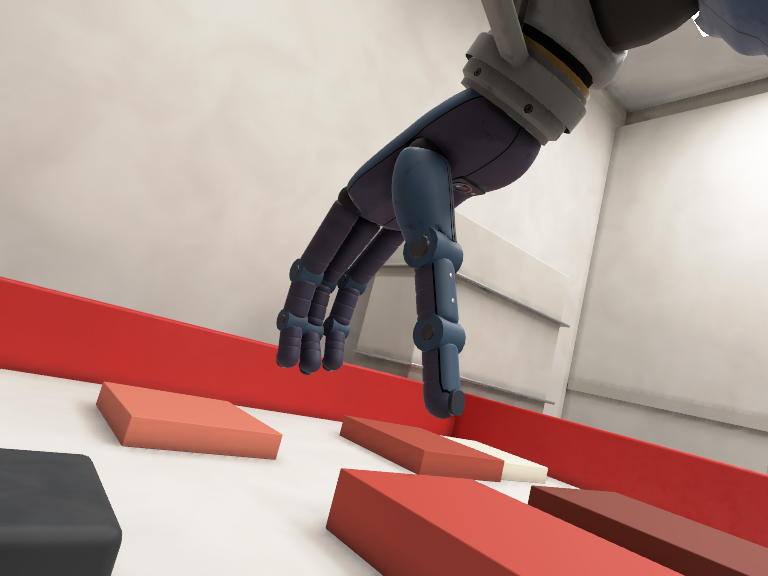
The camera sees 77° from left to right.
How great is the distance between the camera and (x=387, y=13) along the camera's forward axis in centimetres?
243.9

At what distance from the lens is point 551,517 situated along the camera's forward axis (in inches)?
26.81

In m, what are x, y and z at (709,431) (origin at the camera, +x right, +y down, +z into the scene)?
(1.914, 0.844, 2.815)

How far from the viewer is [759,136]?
307.8 cm

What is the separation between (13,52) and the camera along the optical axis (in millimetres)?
1527

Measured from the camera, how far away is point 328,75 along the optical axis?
223.8cm

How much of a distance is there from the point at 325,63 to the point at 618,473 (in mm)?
2047

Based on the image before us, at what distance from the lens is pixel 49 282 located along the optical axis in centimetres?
160.3

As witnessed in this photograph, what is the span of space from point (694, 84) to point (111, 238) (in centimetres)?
392.0

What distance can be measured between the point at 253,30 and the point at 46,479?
206.4 centimetres

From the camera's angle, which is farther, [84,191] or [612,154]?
[612,154]

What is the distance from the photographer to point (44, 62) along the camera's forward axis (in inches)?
62.10

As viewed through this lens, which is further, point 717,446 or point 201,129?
point 717,446

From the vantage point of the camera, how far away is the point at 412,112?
256.1 centimetres

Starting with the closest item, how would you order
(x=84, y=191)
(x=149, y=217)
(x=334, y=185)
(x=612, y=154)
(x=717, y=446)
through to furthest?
(x=84, y=191), (x=149, y=217), (x=334, y=185), (x=717, y=446), (x=612, y=154)

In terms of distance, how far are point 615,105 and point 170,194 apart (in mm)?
3573

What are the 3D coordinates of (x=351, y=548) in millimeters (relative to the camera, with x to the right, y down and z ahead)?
(-40, 321, 590)

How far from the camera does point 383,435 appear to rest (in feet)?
4.146

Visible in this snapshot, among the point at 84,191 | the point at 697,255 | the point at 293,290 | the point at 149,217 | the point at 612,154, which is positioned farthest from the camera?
the point at 612,154

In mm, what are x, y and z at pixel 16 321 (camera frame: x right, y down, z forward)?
(-868, 79, 1131)

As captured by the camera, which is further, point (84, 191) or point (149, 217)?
point (149, 217)

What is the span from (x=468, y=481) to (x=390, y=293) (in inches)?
56.09

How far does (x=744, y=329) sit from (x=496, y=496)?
2.880m
